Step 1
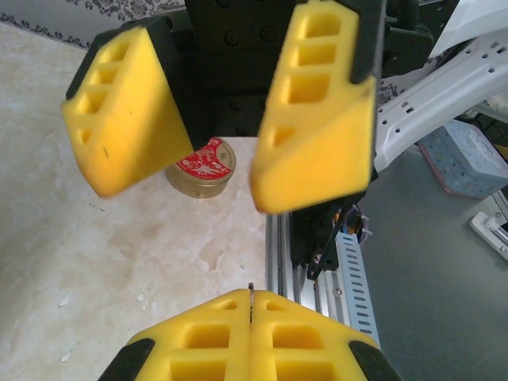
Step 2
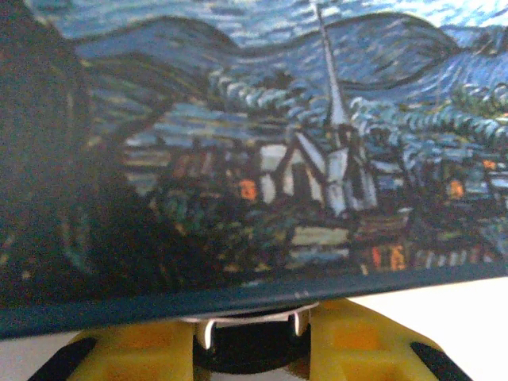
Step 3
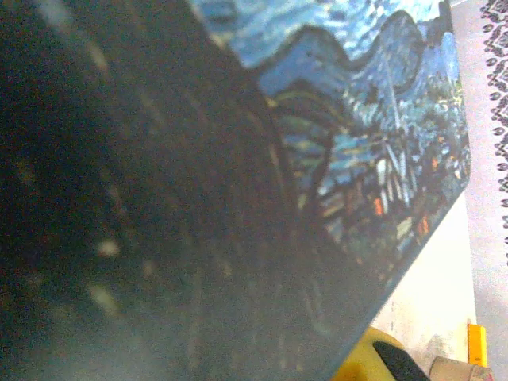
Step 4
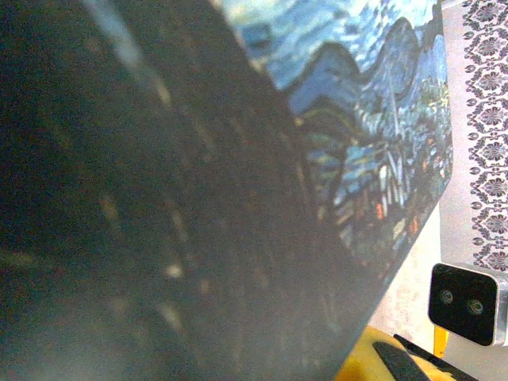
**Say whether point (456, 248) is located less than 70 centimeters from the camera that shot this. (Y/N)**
Y.

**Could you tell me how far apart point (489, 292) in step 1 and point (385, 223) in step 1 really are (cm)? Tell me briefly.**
Approximately 20.7 centimeters.

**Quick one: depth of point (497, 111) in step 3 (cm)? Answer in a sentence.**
It's 51.2 centimeters away.

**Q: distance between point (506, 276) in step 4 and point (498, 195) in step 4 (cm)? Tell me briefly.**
41.1 centimeters

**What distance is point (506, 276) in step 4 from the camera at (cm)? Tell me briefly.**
18.4 centimeters.

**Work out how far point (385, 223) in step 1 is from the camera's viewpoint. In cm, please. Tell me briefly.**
Approximately 54.6 centimeters.

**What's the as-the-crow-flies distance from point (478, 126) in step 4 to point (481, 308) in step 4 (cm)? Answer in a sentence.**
They're about 46.5 centimeters apart.

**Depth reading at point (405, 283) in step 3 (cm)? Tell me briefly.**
26.1 centimeters or so.

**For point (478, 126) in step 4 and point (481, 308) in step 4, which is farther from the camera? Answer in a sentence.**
Point (478, 126) in step 4 is deeper.

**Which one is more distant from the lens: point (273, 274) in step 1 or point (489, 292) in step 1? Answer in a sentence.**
Point (489, 292) in step 1 is further.

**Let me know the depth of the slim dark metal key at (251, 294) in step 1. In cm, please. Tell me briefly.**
Somewhere near 8.8 centimeters.

